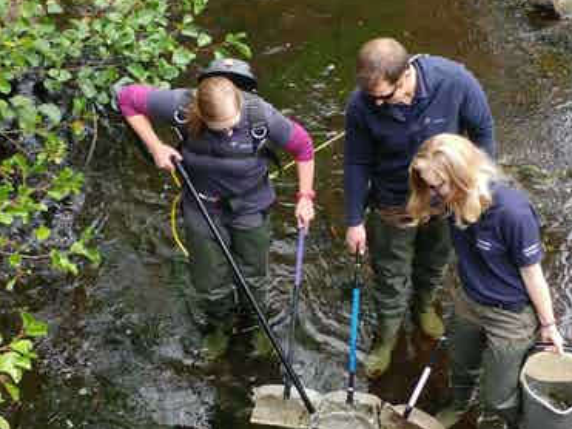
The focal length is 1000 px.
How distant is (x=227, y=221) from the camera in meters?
5.38

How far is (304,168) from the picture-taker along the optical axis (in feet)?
17.3

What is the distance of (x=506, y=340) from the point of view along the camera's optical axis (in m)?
4.64

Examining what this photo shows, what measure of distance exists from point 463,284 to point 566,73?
4.65m

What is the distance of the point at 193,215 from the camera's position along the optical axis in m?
5.30

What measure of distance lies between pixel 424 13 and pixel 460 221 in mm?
5840

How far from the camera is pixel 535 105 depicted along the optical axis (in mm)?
8311

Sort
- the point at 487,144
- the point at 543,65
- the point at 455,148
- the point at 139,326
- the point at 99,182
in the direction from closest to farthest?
the point at 455,148 → the point at 487,144 → the point at 139,326 → the point at 99,182 → the point at 543,65

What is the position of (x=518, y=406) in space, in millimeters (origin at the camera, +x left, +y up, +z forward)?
(-1163, -957, 4879)

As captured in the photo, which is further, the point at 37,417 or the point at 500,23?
the point at 500,23

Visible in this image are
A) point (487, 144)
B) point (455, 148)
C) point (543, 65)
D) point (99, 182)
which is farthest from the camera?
point (543, 65)

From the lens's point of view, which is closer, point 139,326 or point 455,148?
point 455,148

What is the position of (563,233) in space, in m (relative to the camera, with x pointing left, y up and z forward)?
(-1.92, -0.13, 6.78)

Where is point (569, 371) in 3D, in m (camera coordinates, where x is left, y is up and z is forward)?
(-1.36, -0.75, 4.69)

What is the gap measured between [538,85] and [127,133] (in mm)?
3539

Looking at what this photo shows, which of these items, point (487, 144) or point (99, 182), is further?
point (99, 182)

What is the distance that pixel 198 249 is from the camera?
540cm

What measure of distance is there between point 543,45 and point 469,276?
522cm

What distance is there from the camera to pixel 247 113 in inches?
196

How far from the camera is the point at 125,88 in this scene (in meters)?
5.25

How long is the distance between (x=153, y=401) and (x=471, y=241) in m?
2.22

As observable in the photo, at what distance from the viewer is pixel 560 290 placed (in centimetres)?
629

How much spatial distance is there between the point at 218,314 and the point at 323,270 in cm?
106
